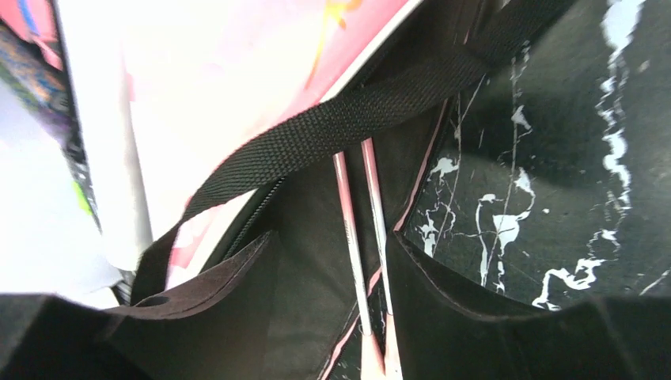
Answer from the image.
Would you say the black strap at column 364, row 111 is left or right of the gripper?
right
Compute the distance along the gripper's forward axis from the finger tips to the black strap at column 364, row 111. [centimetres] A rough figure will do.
3
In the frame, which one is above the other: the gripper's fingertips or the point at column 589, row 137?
the point at column 589, row 137
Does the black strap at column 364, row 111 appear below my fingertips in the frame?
no
